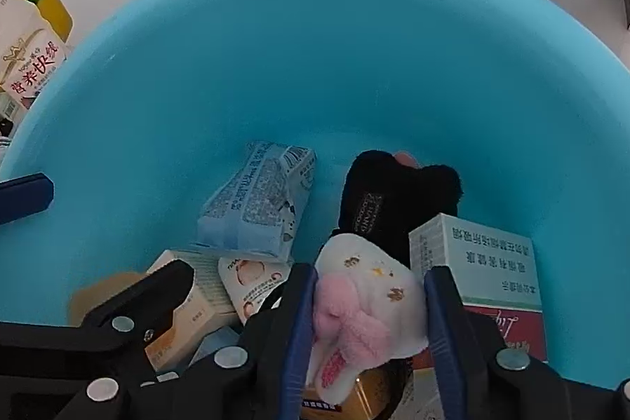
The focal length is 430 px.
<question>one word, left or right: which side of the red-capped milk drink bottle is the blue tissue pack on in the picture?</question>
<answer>Right.</answer>
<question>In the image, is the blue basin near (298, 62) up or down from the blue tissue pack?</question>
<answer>Up.</answer>
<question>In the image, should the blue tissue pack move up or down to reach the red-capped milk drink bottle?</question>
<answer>Up.</answer>
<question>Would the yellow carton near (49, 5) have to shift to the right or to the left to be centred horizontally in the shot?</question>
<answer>Right.</answer>
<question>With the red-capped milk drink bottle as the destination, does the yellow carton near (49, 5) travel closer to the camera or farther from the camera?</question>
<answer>Closer.</answer>
